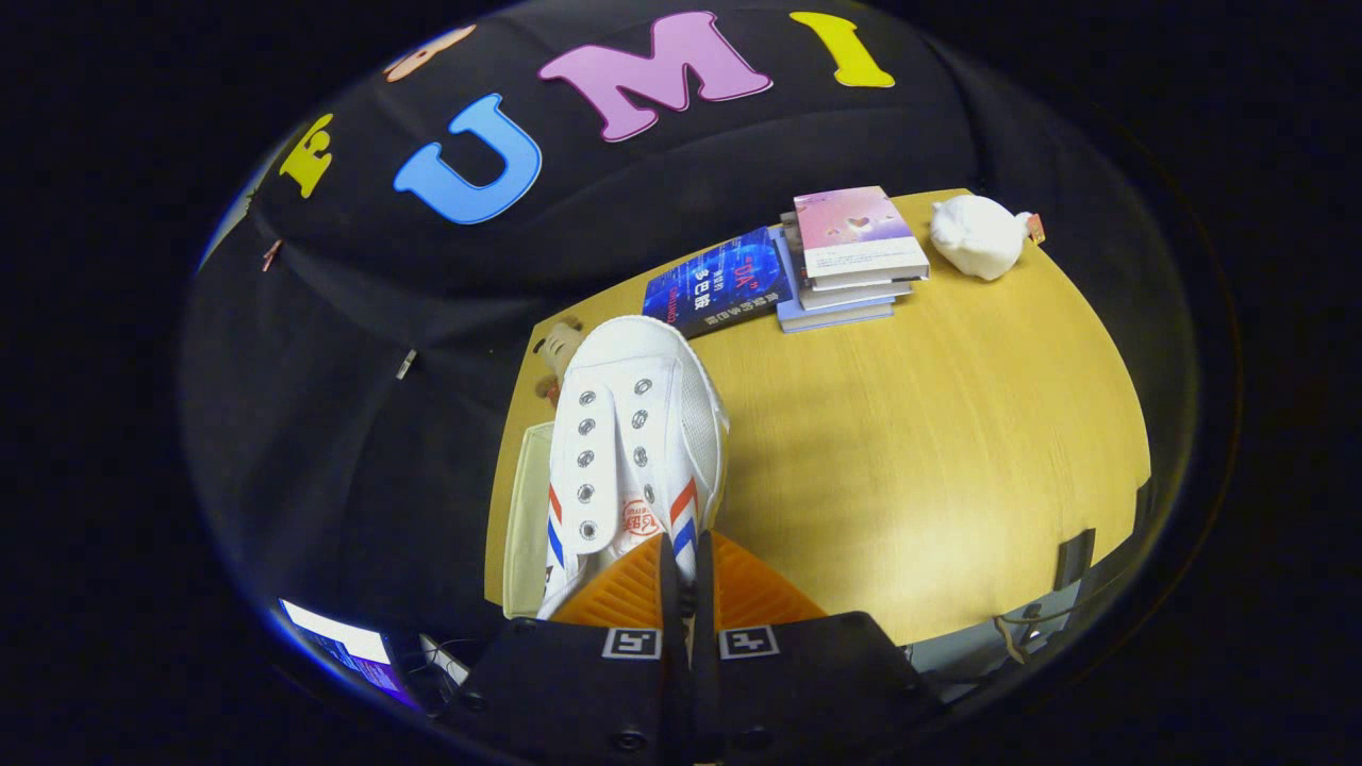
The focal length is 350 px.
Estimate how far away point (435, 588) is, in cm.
66.5
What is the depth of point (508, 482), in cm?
66.3
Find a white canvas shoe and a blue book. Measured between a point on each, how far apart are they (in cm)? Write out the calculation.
White canvas shoe: pixel (641, 423), depth ≈ 14.8 cm
Blue book: pixel (726, 288), depth ≈ 51.1 cm
Offset in the image plane ≈ 21.7 cm
Depth offset = 51.1 − 14.8 = 36.3 cm
Total distance = √(offset in the image plane² + depth offset²) = √(21.7² + 36.3²) = 42.3 cm
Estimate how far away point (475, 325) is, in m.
0.93
